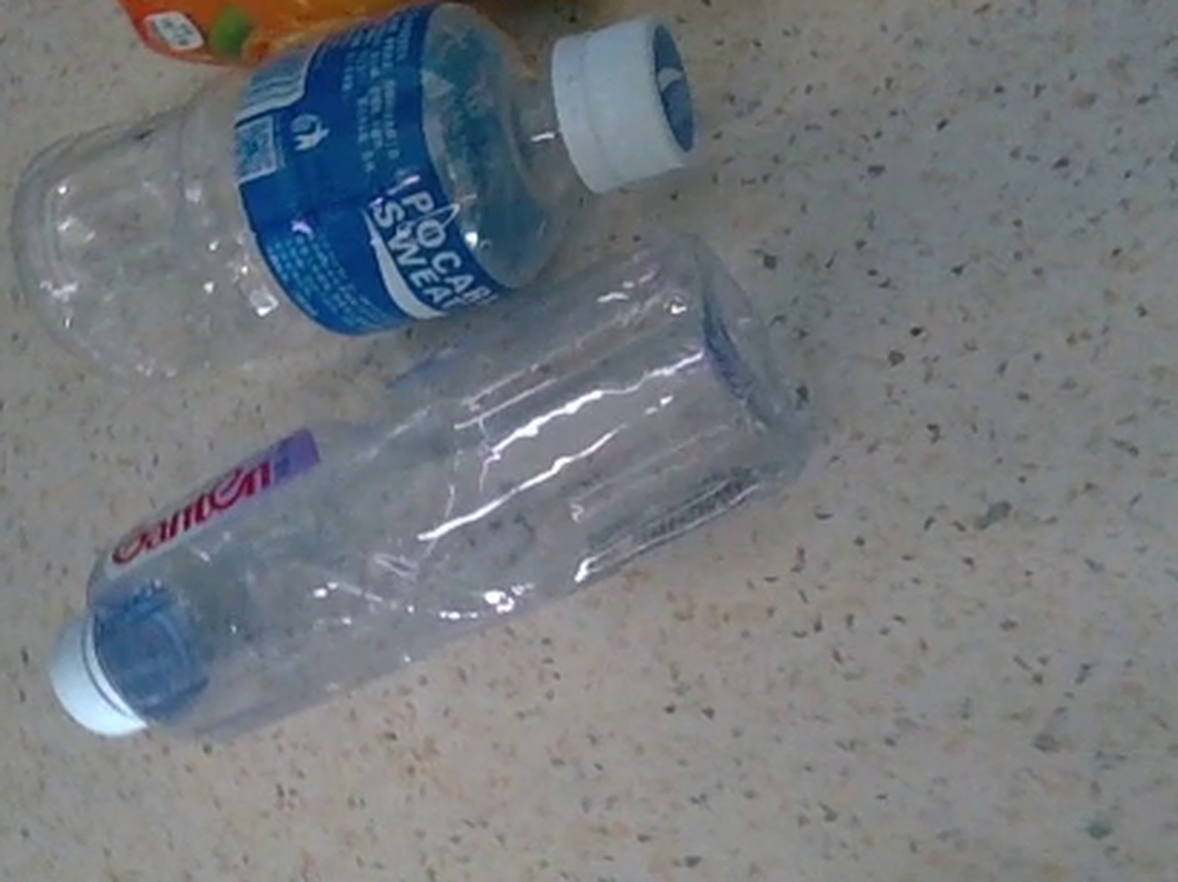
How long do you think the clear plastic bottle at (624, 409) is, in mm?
I'd put the clear plastic bottle at (624, 409) at 180 millimetres.
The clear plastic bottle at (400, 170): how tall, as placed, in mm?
I'd say 64 millimetres.
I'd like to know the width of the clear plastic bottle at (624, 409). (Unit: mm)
About 48 millimetres.
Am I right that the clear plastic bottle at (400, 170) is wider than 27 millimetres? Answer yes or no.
Yes
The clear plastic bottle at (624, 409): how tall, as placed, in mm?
Its top is 54 millimetres up.
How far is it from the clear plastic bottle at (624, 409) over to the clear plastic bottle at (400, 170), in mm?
My estimate is 65 millimetres.
